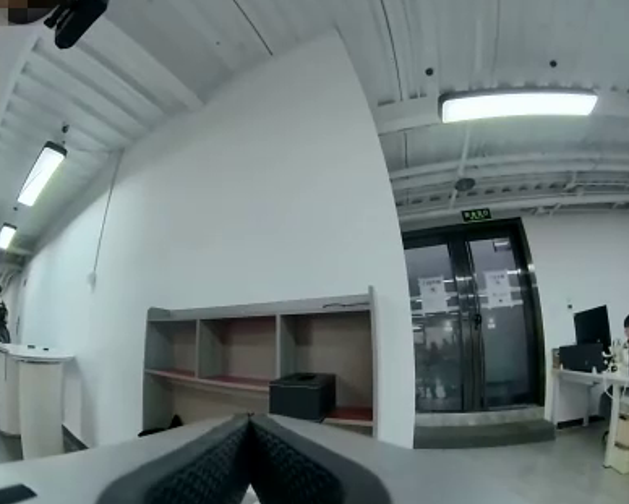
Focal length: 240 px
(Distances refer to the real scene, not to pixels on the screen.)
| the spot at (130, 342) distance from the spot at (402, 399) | 1.32 meters |
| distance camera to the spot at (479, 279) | 3.25 meters |
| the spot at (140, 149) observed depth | 1.68 meters |
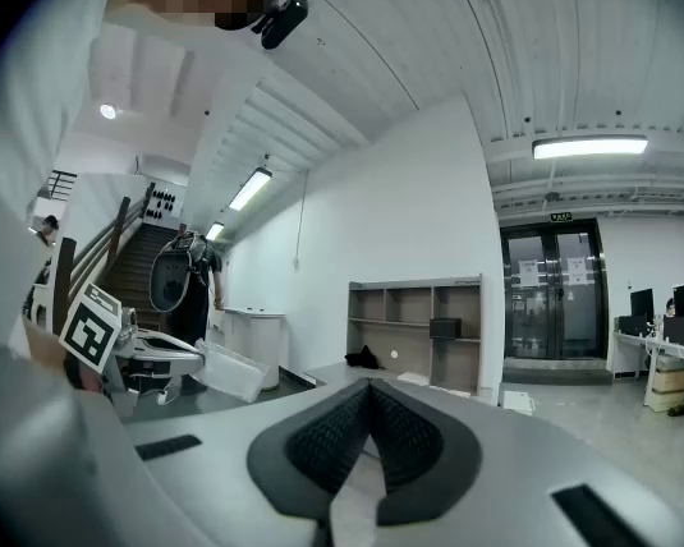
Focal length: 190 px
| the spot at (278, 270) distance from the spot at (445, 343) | 2.24 meters |
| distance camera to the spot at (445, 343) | 0.99 meters |
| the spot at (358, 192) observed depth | 1.74 meters |
